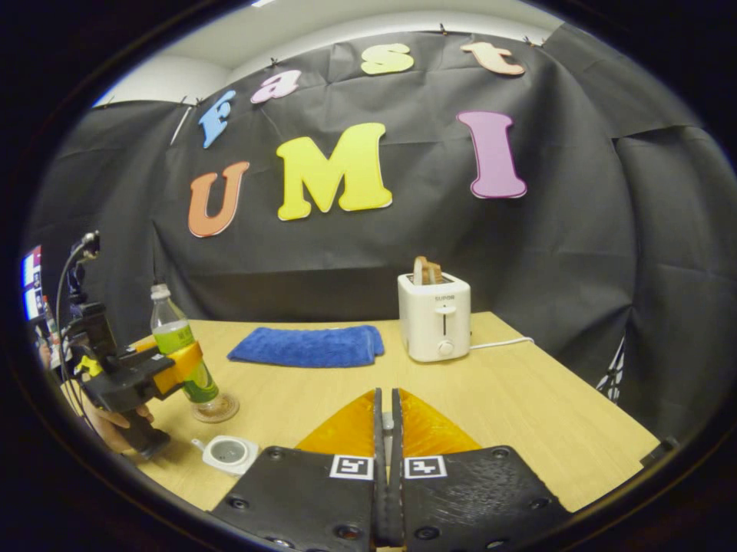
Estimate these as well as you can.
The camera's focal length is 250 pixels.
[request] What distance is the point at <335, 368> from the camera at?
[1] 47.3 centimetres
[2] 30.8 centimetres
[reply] 1
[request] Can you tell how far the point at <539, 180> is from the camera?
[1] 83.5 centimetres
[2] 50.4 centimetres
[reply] 2
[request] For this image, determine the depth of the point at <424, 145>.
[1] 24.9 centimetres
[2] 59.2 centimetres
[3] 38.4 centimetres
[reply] 2
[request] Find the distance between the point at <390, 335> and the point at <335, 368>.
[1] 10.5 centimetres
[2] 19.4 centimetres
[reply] 2
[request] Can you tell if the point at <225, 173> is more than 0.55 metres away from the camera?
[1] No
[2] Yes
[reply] 2
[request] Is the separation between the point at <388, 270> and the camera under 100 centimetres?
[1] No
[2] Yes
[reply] 2
